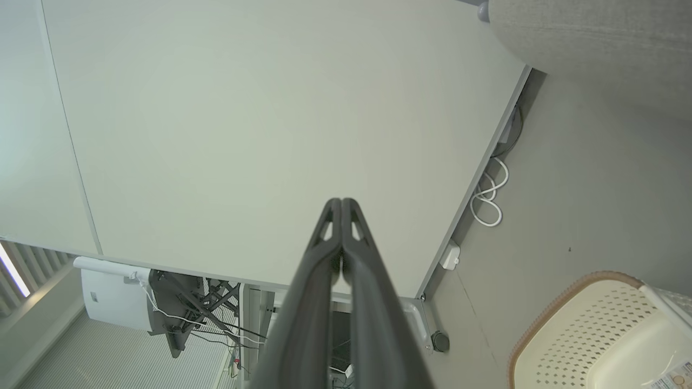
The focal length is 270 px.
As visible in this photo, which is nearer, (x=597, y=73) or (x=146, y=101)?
(x=597, y=73)

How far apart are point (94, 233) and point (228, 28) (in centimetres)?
82.1

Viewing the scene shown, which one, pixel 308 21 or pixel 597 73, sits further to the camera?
pixel 308 21

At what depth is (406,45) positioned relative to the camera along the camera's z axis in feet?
1.990

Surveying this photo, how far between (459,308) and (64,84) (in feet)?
4.244

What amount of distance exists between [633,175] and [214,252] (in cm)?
108.5

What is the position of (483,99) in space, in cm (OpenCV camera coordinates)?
(35.7, -24.2, 66.8)

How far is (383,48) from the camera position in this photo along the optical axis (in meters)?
0.610

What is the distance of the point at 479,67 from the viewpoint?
0.631 meters

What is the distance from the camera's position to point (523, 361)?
0.427 meters

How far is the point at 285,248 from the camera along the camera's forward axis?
0.901 metres

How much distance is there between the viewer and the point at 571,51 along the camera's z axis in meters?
0.251

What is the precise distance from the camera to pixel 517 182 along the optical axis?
70.5 centimetres

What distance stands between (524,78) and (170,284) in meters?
1.503

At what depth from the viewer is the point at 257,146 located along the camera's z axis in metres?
0.721

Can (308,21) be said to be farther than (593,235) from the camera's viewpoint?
Yes

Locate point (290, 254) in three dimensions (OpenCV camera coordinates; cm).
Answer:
(-18.6, 21.1, 91.3)
